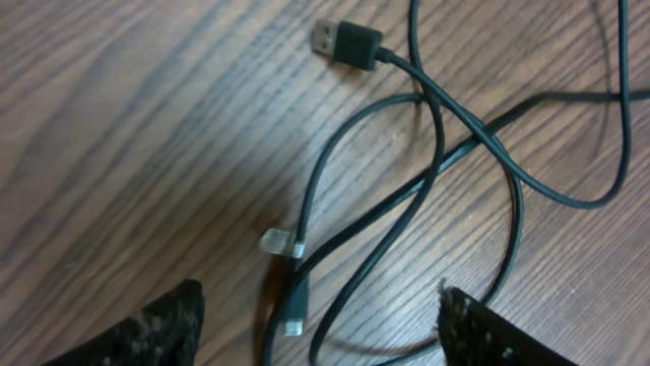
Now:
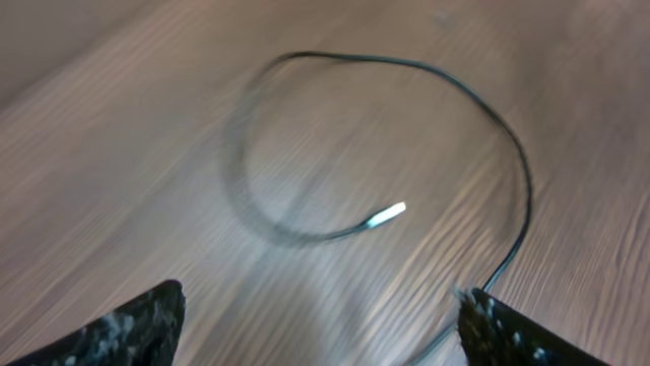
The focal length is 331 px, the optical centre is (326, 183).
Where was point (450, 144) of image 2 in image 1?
out of view
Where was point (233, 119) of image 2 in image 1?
out of view
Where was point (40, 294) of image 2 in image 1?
out of view
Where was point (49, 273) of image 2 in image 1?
out of view
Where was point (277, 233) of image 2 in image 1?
out of view
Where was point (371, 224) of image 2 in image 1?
out of view
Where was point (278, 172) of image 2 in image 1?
out of view
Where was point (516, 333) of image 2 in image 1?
on the gripper
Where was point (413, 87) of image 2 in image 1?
out of view
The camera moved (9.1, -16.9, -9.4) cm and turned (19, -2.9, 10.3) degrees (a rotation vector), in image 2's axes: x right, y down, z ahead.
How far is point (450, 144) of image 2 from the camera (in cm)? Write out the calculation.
Match in image 1: out of view, so can't triangulate
Depth by eye ≈ 34.4 cm
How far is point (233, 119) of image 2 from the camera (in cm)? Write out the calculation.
Match in image 1: out of view, so can't triangulate
Depth by eye ≈ 32.5 cm
